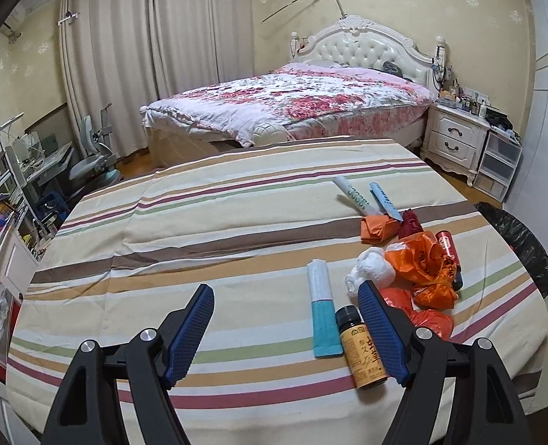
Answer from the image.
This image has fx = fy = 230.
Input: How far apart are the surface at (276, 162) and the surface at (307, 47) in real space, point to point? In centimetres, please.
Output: Estimated: 277.6 centimetres.
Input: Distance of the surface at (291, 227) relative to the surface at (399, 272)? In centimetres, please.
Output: approx 13.5 centimetres
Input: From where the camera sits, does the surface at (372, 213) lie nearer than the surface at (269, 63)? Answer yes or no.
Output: yes
